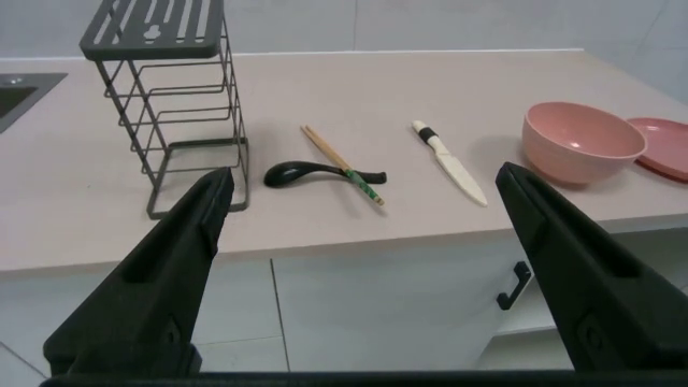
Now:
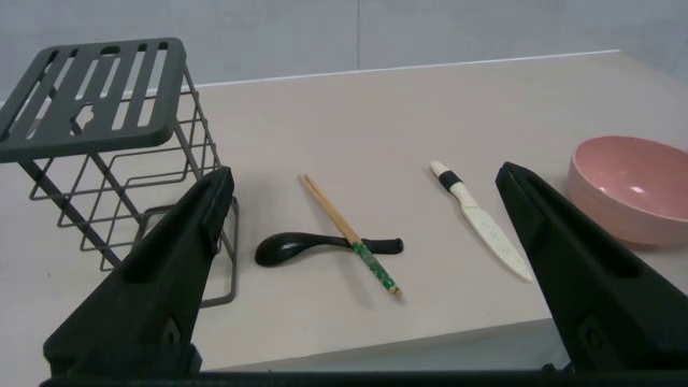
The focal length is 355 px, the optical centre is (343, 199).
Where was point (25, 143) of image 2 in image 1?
[110, 46]
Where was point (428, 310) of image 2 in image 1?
[404, 220]
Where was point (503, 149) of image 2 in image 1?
[475, 117]
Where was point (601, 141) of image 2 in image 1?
[551, 105]
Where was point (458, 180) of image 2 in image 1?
[434, 134]
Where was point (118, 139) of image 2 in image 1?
[179, 48]
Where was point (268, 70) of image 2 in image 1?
[272, 45]
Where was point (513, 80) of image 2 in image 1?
[488, 67]
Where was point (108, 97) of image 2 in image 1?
[169, 22]
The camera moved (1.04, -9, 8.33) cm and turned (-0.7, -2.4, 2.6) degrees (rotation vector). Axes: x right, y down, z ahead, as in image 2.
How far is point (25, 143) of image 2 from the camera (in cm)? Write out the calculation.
Match in image 1: (110, 46)
Lens distortion: small
Without the rotation = (110, 46) rotated by (0.7, 2.4, -2.6) degrees = (123, 55)
Parallax in x = 123 - 25 = 98 px
Pixels from centre = 123 - 343 = -220 px
Depth = (focal length * move right - pixels from centre * move ahead) / parallax = (355 * 1.04 - (-220) * 8.33) / 98 = (369.2 - (-1832.6)) / 98 = 2201.8 / 98 = 22.5 cm
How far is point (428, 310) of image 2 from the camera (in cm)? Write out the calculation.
Match in image 1: (404, 220)
Lens distortion: small
Without the rotation = (404, 220) rotated by (0.7, 2.4, -2.6) degrees = (420, 213)
Parallax in y = 213 - 310 = -97 px
Pixels from centre = 213 - 199 = 14 px
Depth = (focal length * move down - pixels from centre * move ahead) / parallax = (355 * (-9) - 14 * 8.33) / (-97) = (-3195 - 116.62) / (-97) = -3311.62 / (-97) = 34.1 cm
